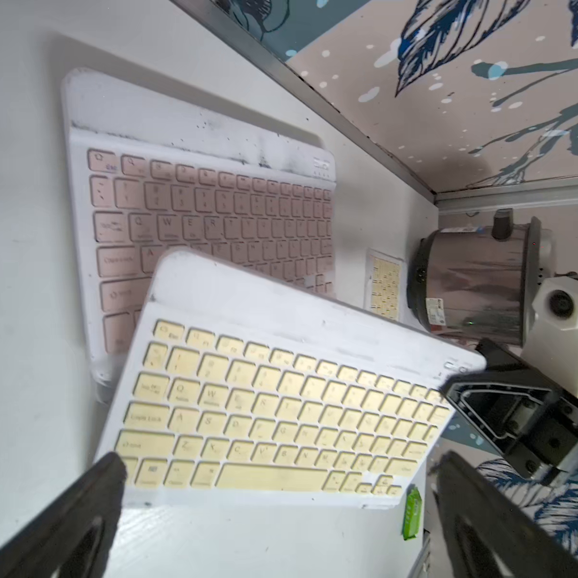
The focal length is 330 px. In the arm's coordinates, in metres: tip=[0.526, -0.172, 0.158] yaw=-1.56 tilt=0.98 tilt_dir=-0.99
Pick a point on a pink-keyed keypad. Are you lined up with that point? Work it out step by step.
Pink-keyed keypad: at (209, 215)
Spot straight below the gripper: (88, 381)
Gap right in the picture ≈ 0.070 m
Gap up in the picture ≈ 0.093 m
Picture right, in the arm's axes = (cos(yaw), sin(yaw)) = (cos(-1.56), sin(-1.56)) = (0.011, -1.000)
Picture up, in the arm's axes = (-sin(yaw), cos(yaw)) = (1.000, 0.011)
Move = gap right × picture right + gap up × picture up = 0.070 × (0.011, -1.000) + 0.093 × (1.000, 0.011) = (0.094, -0.069) m
Goal = tip + move = (0.526, -0.172) + (0.094, -0.069) = (0.620, -0.241) m
Length of the move = √(0.094² + (-0.069)²) = 0.117 m
Lined up (within 0.02 m)? 0.117 ≥ 0.02, so no
